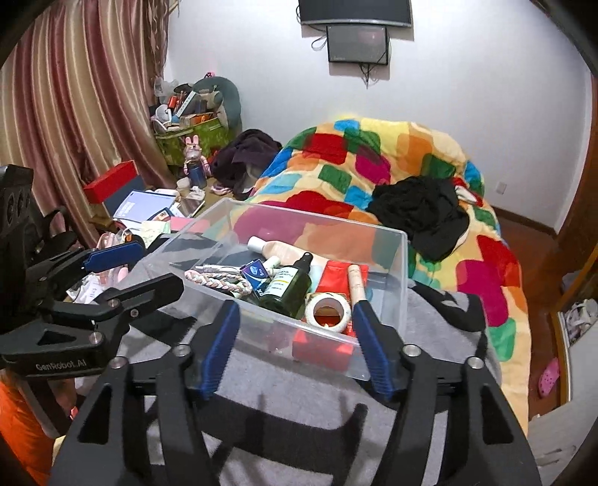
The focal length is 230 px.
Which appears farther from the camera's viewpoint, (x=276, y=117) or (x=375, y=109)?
(x=276, y=117)

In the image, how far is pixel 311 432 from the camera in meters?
0.147

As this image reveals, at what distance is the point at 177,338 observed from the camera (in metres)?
0.221

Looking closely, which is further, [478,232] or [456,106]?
[456,106]

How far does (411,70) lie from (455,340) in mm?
1621

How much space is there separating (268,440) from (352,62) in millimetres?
1771

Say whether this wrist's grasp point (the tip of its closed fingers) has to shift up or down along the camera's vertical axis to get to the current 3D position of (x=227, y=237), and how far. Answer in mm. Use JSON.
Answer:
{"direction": "up", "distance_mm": 54}

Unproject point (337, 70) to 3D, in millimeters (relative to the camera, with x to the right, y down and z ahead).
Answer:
(297, -1219, 1212)

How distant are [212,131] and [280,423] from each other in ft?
5.928

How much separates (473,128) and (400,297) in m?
1.739

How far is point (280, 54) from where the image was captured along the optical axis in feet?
4.051

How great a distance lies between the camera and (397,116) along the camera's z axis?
1297mm

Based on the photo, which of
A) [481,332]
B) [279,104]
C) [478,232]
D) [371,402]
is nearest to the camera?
[371,402]

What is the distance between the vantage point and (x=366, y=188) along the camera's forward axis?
2.343 ft

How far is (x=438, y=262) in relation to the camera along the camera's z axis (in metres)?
0.488

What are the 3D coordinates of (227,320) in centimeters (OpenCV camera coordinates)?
(-2.7, 2.9, 8.8)

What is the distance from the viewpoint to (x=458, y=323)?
0.210m

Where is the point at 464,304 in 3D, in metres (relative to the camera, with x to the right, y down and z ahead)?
(0.232, 0.077, 0.244)

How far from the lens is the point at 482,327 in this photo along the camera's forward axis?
20.1 centimetres

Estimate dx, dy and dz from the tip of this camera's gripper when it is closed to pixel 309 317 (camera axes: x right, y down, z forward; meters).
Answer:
(0.012, 0.020, 0.054)

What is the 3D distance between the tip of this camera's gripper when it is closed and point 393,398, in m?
0.078

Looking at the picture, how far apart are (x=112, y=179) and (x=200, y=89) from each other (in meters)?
1.164

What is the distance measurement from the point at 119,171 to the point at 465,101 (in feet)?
6.885

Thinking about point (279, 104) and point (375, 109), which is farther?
point (279, 104)

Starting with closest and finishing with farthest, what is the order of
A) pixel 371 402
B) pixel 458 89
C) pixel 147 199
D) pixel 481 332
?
pixel 371 402
pixel 481 332
pixel 147 199
pixel 458 89

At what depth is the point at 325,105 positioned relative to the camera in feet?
4.706

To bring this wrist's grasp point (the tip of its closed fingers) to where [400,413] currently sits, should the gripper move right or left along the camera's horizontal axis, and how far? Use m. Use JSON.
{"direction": "right", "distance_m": 0.029}
